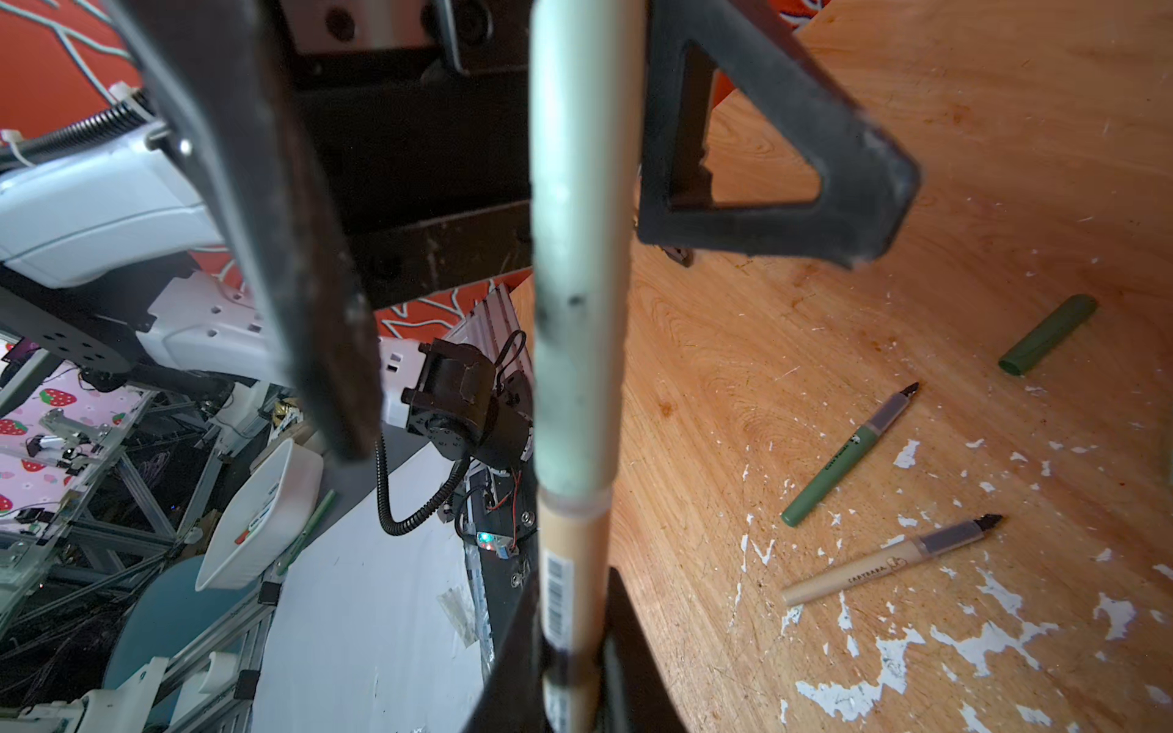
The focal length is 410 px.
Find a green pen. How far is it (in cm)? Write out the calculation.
Location: (857, 446)
Edge pixels: (786, 524), (914, 383)
Size in pixels = sqrt((914 - 786)**2 + (524 - 383)**2) = 190 px
Physical size ~ 12.4 cm
Depth = focal length * physical size / size in pixels = 410 * 12.4 / 190 = 26.8 cm
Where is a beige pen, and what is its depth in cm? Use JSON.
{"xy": [914, 551], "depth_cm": 23.1}
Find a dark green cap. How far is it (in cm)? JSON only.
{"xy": [1045, 334], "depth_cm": 24.5}
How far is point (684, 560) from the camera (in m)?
0.309
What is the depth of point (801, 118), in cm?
7.1
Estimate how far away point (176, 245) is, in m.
0.221
